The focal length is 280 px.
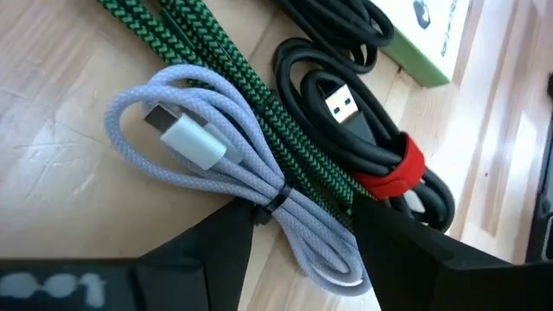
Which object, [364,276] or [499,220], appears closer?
[364,276]

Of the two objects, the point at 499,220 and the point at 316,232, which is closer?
the point at 316,232

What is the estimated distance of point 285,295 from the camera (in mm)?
112

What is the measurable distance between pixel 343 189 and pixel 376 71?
0.211 feet

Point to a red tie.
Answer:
(403,168)

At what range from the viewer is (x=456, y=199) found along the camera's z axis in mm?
170

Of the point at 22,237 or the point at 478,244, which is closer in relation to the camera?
the point at 22,237

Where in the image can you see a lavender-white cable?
[217,164]

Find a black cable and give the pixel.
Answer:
(364, 120)

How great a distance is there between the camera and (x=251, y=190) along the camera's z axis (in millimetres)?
95

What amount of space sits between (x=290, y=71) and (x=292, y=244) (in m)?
0.07

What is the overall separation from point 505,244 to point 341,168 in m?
0.18

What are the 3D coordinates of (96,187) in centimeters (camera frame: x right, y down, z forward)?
(-5.3, 0.8, 8.1)

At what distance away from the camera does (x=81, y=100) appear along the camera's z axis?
0.08m

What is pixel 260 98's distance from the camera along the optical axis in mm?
99

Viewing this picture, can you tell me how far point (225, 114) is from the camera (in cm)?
8.8

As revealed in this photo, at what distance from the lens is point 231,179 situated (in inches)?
3.70

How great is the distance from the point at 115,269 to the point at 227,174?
2.36 inches

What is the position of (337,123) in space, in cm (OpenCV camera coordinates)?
(2.2, -1.3, 10.6)

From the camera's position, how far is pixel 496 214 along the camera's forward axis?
0.19 m

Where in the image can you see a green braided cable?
(232,78)
